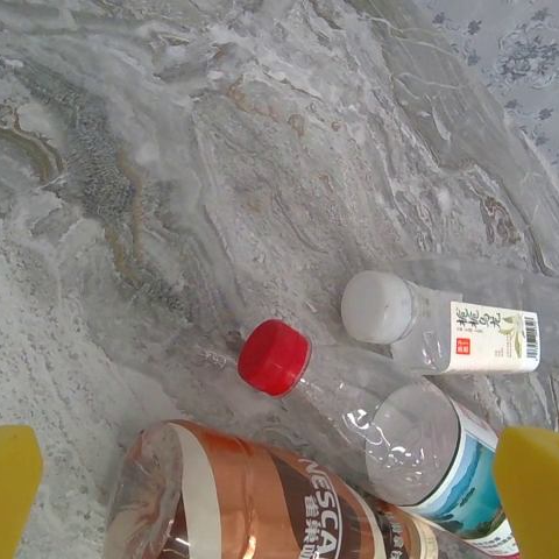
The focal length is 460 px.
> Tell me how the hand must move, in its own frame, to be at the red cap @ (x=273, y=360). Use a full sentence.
The gripper should go 0.3 cm right, 4.3 cm down and 9.3 cm forward.
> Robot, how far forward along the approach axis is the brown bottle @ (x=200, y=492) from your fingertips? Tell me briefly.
That'd be 3.4 cm.
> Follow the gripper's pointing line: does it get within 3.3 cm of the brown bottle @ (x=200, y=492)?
no
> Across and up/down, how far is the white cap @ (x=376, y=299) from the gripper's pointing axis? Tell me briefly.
Go 5.9 cm right and 4.3 cm down.
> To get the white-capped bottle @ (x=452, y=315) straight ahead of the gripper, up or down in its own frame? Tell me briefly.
It's down.
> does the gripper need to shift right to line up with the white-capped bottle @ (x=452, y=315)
yes
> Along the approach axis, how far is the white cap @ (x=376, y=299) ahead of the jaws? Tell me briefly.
14.8 cm from the fingertips.
